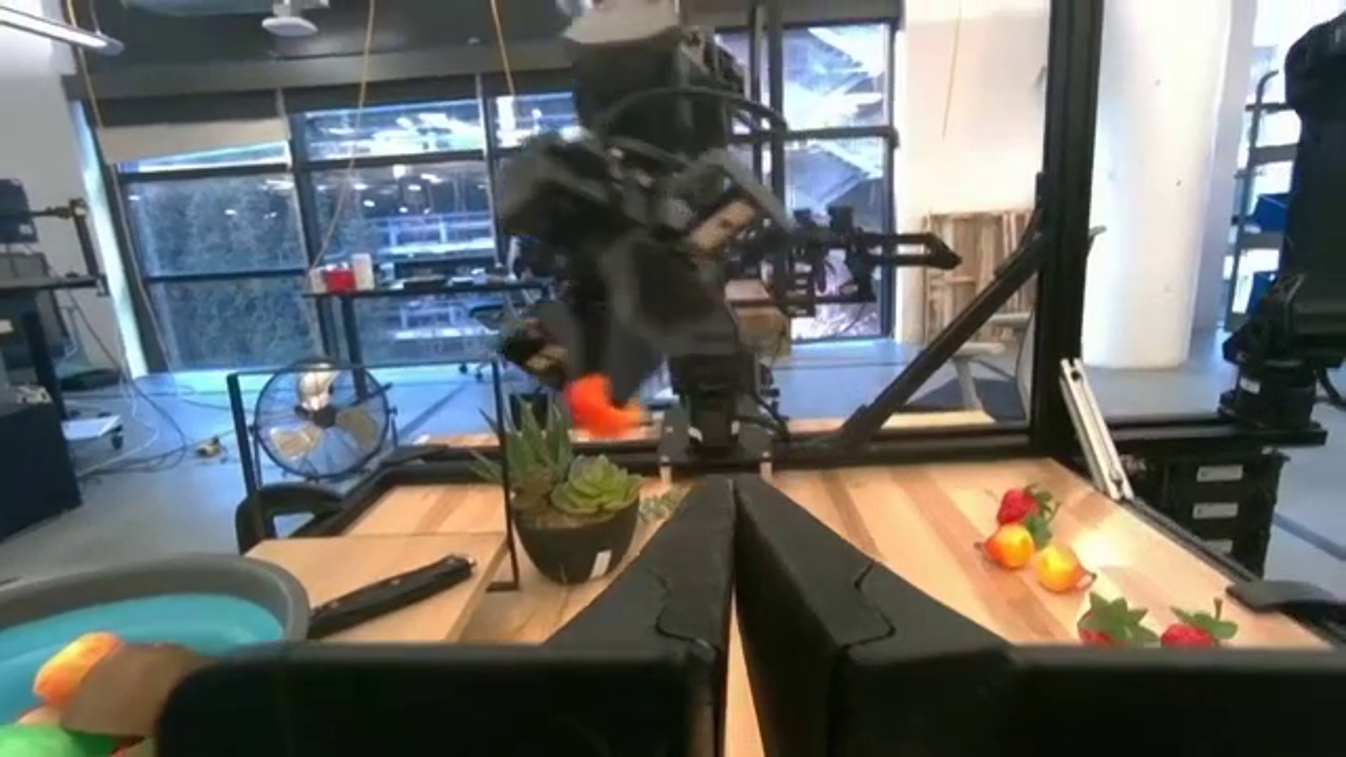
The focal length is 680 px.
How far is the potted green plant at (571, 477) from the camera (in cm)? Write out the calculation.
True size: about 13.9 cm
Edge pixels: (553, 407), (596, 576)
Size in the image = sqrt((596 - 553)^2 + (576 - 407)^2) = 174 px
Depth = focal length * true size / size in the image = 680 * 13.9 / 174 = 54.3 cm
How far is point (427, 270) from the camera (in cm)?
441.2
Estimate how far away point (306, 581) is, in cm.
46.1
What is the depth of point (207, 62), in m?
4.208
